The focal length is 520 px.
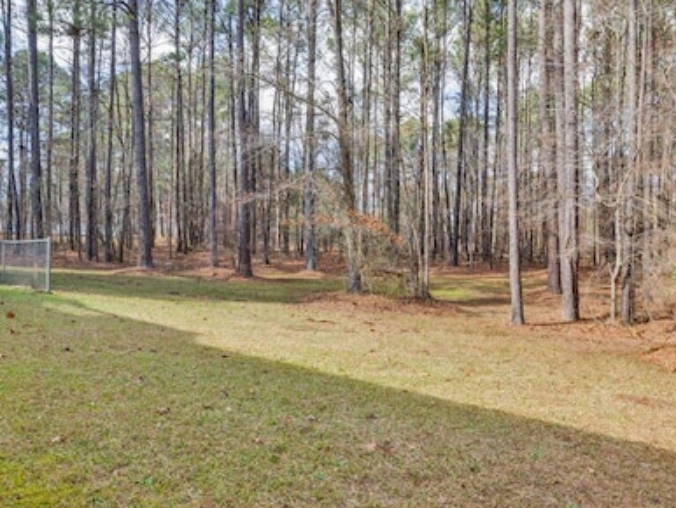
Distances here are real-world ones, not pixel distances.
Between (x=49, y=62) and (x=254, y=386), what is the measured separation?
27.8 m

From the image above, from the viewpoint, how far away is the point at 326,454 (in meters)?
3.09

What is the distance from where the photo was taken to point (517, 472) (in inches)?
122

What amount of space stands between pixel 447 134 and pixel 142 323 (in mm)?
27425

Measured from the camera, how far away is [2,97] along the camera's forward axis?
1149 inches

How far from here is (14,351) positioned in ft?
15.6

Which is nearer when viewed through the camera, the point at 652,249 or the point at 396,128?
the point at 652,249

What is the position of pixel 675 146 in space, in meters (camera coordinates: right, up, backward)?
(5.20, 1.64, -8.40)

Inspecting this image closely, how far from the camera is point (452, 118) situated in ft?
104

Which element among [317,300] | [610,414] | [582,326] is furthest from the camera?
[317,300]

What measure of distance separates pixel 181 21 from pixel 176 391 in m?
24.3

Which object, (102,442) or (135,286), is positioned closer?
(102,442)

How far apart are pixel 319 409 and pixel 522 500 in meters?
1.72

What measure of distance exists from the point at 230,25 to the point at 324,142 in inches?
468

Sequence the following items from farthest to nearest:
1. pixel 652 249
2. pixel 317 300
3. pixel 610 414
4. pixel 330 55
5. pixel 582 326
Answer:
pixel 330 55 → pixel 317 300 → pixel 582 326 → pixel 652 249 → pixel 610 414

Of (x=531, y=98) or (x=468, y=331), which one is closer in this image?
(x=468, y=331)

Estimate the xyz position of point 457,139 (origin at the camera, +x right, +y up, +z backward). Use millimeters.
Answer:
(6573, 6291, -29392)

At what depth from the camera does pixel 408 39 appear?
2537cm

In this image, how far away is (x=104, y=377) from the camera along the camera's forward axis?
4.21 metres

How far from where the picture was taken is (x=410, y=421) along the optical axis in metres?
3.92

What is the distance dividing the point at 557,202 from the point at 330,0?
7355 millimetres

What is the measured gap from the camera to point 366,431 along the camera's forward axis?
358 centimetres

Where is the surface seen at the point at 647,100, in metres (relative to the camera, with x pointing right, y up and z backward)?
(5.81, 2.87, -10.26)
